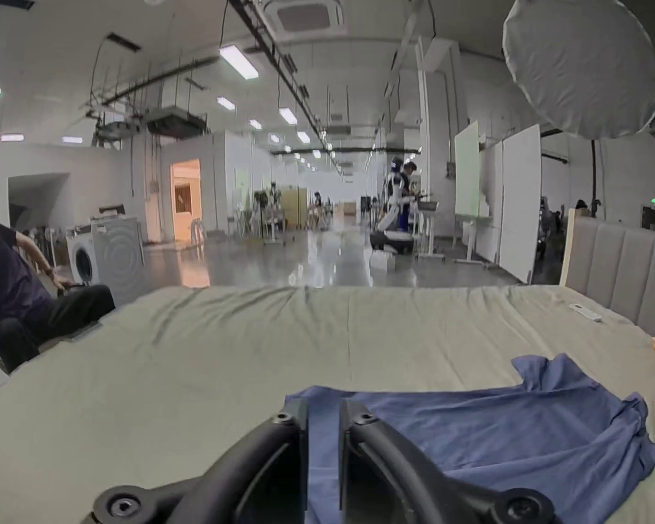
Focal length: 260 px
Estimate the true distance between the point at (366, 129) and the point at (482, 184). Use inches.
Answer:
186.6 in
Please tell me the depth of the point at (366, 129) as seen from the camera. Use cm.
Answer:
733.0 cm
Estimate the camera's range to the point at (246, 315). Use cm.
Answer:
78.9 cm
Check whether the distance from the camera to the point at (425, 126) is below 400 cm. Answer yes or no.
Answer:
no
